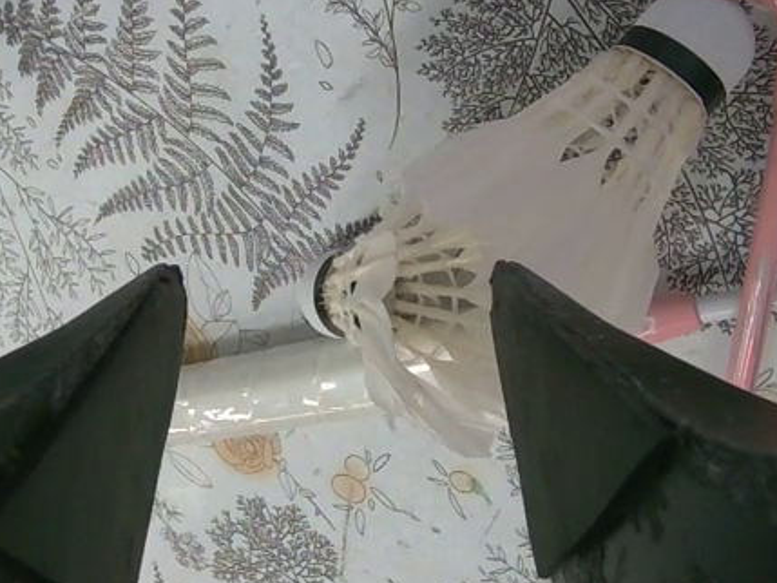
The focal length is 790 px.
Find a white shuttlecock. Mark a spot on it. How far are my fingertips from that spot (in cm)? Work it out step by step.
Where the fingertips would meet: at (336, 275), depth ≈ 14.9 cm
White shuttlecock: at (538, 192), depth ≈ 16.6 cm
Forward = object depth − fingertip depth = 16.6 − 14.9 = 1.7 cm
Right of the fingertips ≈ 4.3 cm
Down from the fingertips ≈ -1.5 cm
Distance = √(forward² + right² + down²) = √(1.7² + 4.3² + (-1.5)²) = 4.9 cm
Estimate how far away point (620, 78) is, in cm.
17.2
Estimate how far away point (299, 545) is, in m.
0.287
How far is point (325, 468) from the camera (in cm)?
27.2
